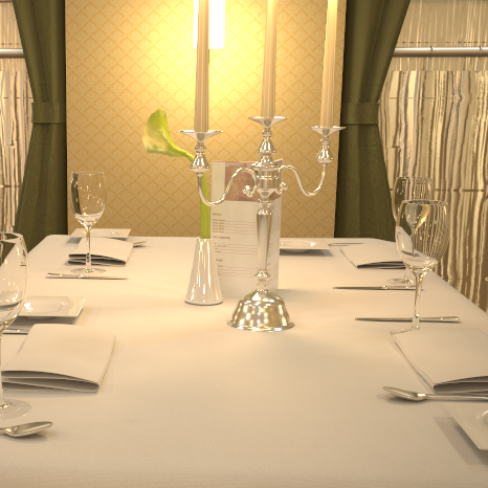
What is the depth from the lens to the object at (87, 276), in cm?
208.5
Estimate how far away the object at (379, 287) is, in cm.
197.0
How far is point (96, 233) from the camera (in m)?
2.616
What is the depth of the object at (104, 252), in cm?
236.4
